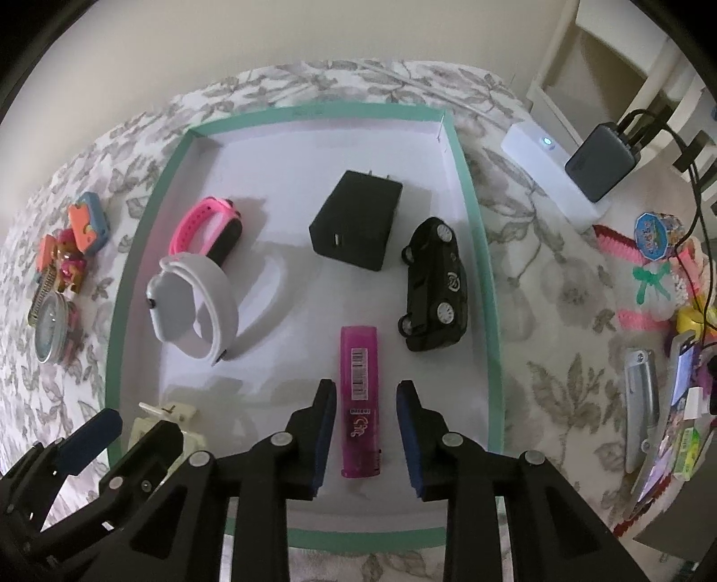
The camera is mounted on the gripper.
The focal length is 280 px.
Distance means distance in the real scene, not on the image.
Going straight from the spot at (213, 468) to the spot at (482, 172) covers 25.4 cm.
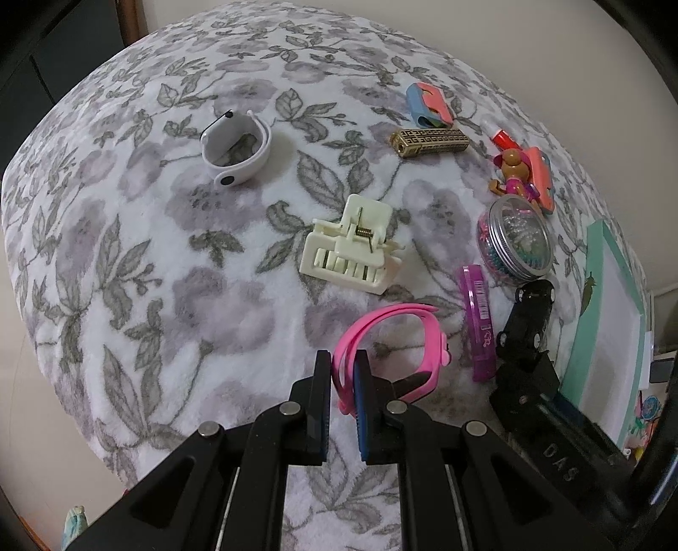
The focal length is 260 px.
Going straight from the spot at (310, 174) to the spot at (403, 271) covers 9.4 cm.
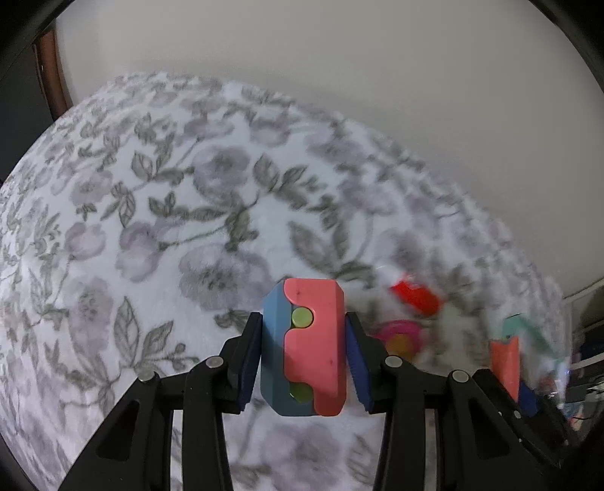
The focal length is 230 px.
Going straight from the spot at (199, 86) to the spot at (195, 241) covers 31.0 cm.
